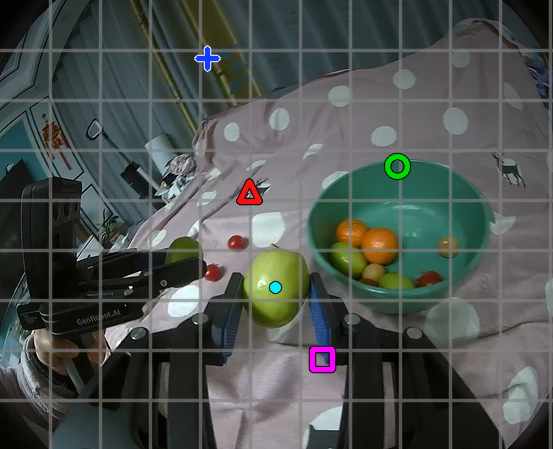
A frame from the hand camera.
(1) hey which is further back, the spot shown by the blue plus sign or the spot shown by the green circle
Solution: spot shown by the blue plus sign
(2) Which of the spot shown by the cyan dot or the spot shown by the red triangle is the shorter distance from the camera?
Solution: spot shown by the cyan dot
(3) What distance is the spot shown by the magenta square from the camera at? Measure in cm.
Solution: 14.7
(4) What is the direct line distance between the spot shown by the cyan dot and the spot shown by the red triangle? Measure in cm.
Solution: 45.8
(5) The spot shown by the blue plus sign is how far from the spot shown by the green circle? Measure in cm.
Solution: 113.8
